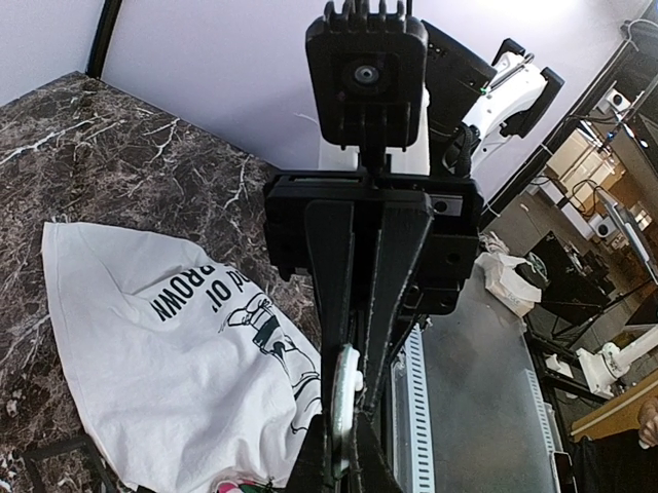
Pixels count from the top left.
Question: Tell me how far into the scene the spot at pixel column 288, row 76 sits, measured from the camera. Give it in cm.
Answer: 66.2 cm.

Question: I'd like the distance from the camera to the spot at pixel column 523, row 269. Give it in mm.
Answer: 839 mm.

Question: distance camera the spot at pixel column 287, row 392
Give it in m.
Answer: 0.294 m.

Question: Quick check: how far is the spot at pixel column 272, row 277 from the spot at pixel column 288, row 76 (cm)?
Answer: 42.1 cm.

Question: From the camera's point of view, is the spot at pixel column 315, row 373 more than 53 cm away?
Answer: No.

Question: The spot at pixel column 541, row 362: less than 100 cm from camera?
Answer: Yes.

